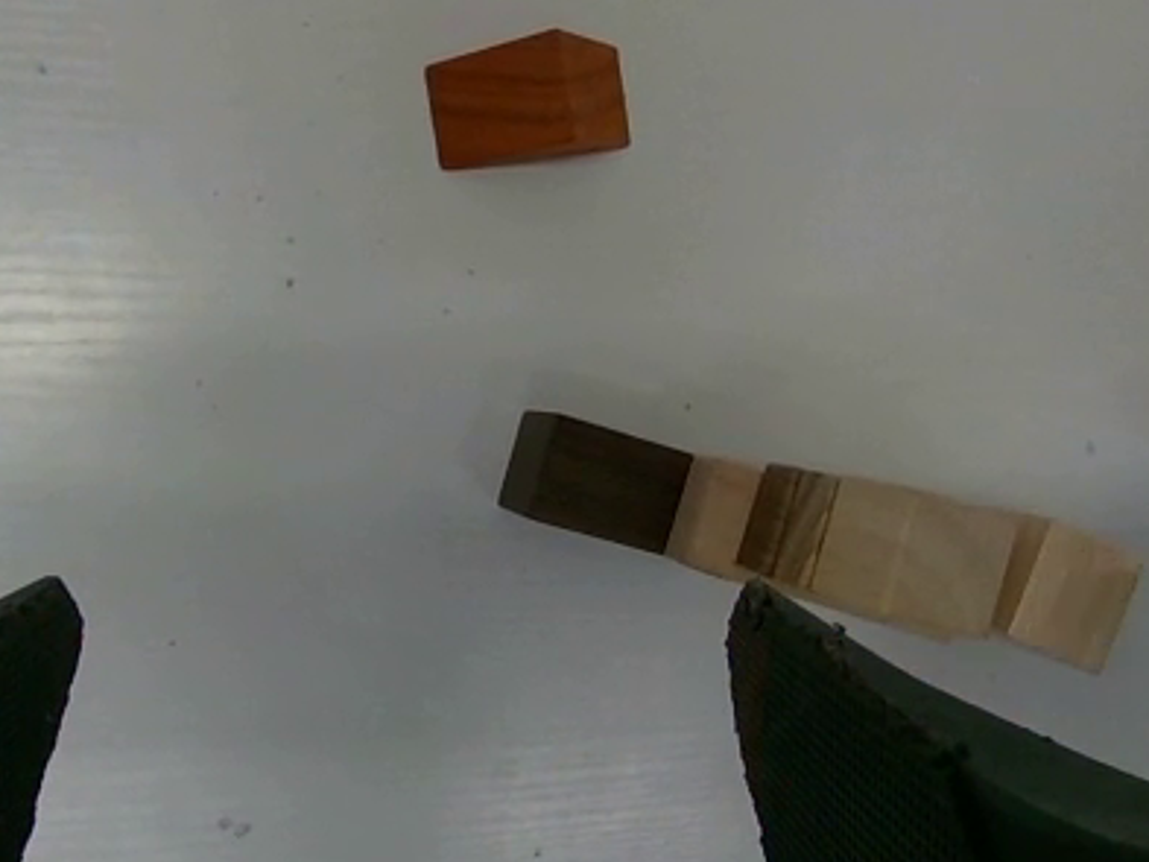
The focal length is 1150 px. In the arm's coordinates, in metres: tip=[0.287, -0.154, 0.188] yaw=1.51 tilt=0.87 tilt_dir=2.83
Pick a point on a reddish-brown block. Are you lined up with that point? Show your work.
Reddish-brown block: at (542, 94)
Going straight down, the gripper lands at: (245, 500)
Gap right in the image: about 0.077 m
Gap up in the image: about 0.109 m
Image right, in the arm's axes = (cos(yaw), sin(yaw)) = (cos(1.51), sin(1.51)) = (0.061, 0.998)
Image up, in the arm's axes = (-sin(yaw), cos(yaw)) = (-0.998, 0.061)
Move = gap right * image right + gap up * image up = 0.077 * (0.061, 0.998) + 0.109 * (-0.998, 0.061) = (-0.104, 0.083) m
New position = tip + move = (0.287, -0.154) + (-0.104, 0.083) = (0.183, -0.071) m
Length of the move = sqrt((-0.104)^2 + 0.083^2) = 0.133 m
Lined up (within 0.02 m)? 0.133 >= 0.02, so no
